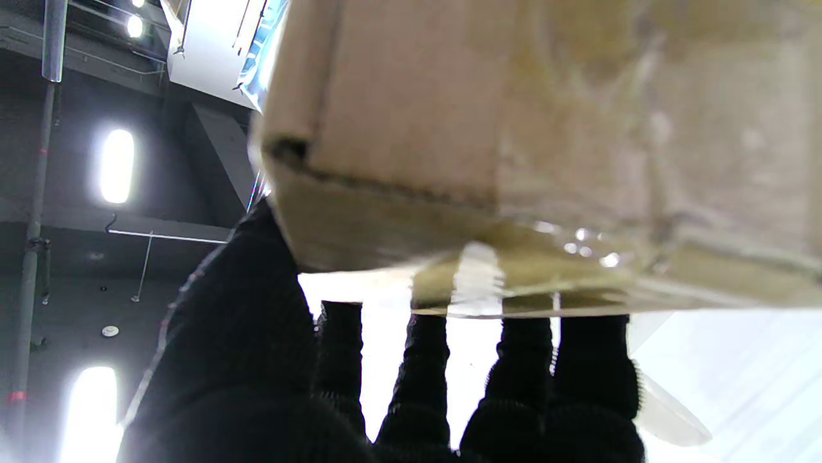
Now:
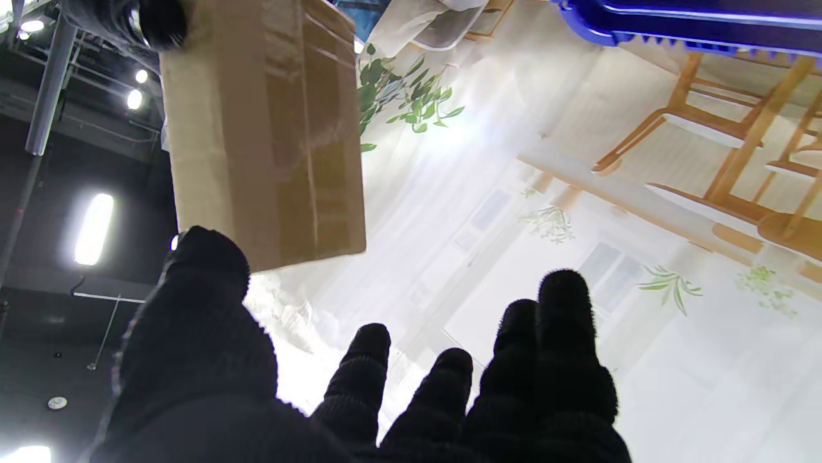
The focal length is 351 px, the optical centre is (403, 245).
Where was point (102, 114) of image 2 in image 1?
[104, 45]
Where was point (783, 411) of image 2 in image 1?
out of view
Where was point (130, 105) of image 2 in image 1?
[131, 33]
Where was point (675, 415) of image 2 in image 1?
[741, 333]
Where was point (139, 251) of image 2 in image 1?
[162, 189]
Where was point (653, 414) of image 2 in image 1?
[717, 332]
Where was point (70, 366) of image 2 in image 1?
[116, 298]
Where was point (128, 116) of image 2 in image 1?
[131, 45]
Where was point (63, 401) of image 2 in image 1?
[115, 330]
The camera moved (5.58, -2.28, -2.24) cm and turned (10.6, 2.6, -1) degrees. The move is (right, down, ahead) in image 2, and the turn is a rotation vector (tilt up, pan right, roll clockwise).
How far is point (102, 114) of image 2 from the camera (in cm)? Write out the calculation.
Same point in image 1: (104, 45)
Lens distortion: small
With the camera's turn undone = (104, 45) rotated by (-10.6, -2.6, 1) degrees = (105, 113)
Parallax in x = 105 - 102 = 3 px, too small to triangulate
Depth by eye ≈ 371.9 cm
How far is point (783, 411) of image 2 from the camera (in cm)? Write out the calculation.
Same point in image 1: out of view, so can't triangulate
Depth by eye ≈ 43.2 cm
